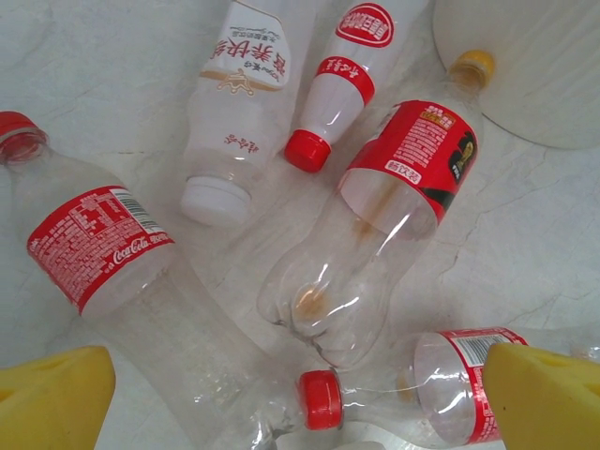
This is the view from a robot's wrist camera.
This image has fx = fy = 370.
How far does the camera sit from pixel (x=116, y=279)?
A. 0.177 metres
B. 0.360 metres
A.
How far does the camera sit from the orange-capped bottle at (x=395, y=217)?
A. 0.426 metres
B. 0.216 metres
B.
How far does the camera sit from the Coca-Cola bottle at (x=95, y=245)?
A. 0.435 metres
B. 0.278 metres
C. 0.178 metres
C.
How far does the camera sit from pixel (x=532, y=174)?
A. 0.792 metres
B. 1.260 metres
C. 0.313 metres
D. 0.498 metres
C.
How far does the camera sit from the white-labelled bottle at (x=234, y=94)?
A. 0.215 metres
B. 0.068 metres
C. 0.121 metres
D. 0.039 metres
A.
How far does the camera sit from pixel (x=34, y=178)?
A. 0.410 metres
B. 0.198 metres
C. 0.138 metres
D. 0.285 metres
B.
